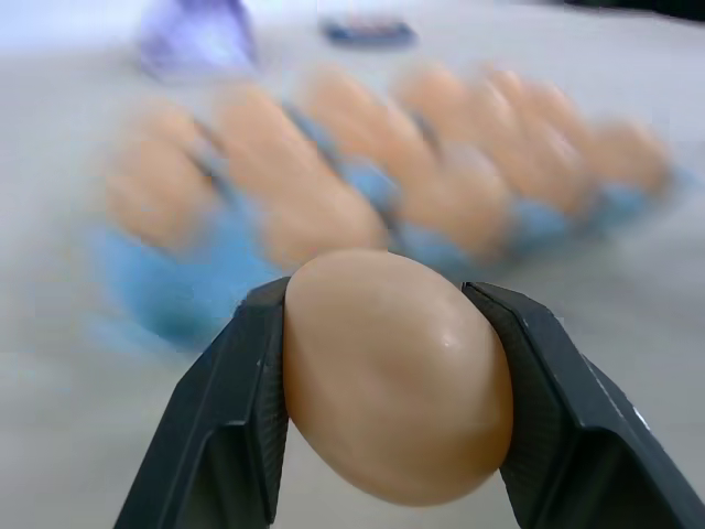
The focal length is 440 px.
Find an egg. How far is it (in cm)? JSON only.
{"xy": [396, 375], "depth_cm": 6.9}
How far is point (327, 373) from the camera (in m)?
0.071
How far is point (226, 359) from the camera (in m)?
0.066
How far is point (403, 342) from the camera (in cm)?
7.0
